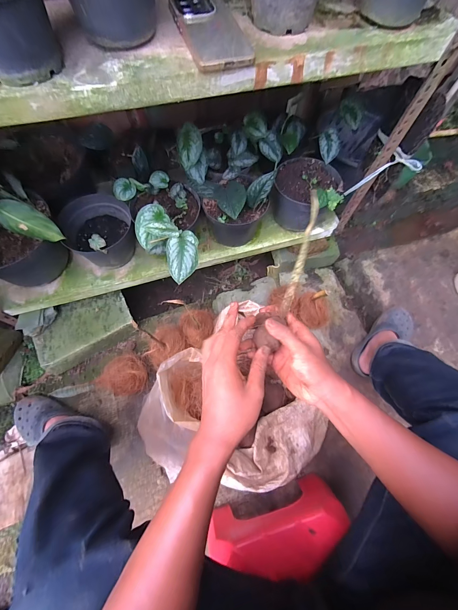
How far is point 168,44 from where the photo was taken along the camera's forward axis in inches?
13.93

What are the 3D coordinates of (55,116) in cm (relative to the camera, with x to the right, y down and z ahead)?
(-21.9, -23.8, 33.5)

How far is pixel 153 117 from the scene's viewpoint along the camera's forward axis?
83.5 centimetres

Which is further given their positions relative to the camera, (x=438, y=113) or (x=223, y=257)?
(x=223, y=257)

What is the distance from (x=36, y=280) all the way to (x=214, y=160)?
0.551m

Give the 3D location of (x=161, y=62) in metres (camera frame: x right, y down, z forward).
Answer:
(-0.087, -0.310, 0.340)

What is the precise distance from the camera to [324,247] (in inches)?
32.99

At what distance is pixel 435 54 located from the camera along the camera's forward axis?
413 millimetres

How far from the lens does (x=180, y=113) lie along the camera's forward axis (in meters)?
0.840

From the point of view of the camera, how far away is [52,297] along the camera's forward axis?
700mm

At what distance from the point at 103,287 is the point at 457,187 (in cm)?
148.0

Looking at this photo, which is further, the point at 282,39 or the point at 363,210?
the point at 363,210

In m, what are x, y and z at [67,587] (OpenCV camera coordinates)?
(-0.160, 0.280, 0.263)

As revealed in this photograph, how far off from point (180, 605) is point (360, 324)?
0.809 m

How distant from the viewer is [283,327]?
36.1 cm

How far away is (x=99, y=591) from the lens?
0.273 m

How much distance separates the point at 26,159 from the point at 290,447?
96.7 centimetres

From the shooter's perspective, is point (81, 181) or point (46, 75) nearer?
point (46, 75)

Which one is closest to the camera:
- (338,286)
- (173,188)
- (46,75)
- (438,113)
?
(46,75)

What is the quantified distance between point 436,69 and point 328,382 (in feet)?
1.768

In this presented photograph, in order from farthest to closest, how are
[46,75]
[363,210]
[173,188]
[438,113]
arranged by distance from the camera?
[363,210], [173,188], [438,113], [46,75]

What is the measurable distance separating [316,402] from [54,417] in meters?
0.650

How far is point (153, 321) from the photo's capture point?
32.52 inches
